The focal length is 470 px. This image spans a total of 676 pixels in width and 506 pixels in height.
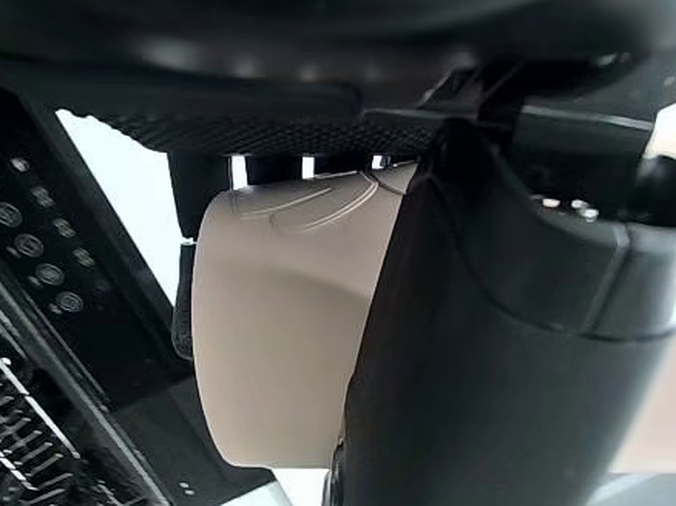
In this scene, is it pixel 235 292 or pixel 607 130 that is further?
pixel 235 292

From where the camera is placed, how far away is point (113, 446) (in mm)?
436

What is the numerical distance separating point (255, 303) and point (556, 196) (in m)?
0.08

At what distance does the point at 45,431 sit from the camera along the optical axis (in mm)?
423

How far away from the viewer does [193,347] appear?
129 millimetres

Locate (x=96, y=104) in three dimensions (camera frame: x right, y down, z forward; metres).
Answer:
(-0.033, -0.020, 0.062)

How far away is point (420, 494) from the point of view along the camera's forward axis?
3.42 inches

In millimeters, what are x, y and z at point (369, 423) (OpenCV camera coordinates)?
(6, 34, 96)

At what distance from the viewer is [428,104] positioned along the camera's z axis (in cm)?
7.2

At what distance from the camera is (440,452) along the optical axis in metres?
0.08

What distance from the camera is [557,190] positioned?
6.8 cm

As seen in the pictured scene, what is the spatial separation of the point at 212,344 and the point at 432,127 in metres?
0.08

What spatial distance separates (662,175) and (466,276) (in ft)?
0.11

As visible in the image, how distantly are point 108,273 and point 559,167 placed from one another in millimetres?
376

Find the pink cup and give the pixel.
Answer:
[273, 335]

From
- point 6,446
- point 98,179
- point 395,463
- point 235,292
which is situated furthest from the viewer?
point 6,446

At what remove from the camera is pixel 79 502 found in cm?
45.2
